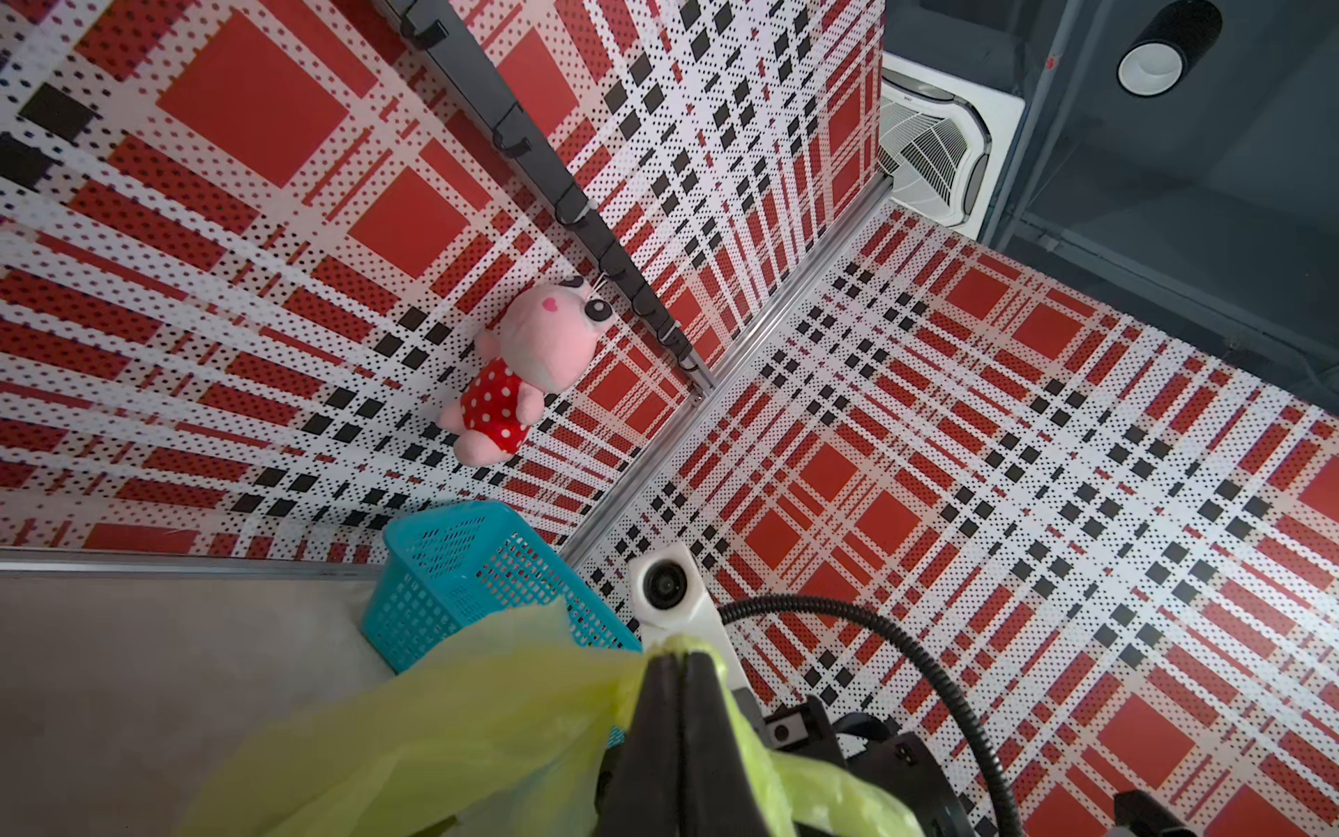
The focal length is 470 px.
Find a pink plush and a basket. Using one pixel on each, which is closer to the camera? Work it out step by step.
Pink plush: pixel (537, 356), depth: about 44.4 cm
Basket: pixel (471, 562), depth: about 67.1 cm
Compare the depths: 44.4 < 67.1
Closer: pink plush
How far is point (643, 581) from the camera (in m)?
0.224
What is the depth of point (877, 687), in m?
0.673
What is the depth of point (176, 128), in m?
0.281
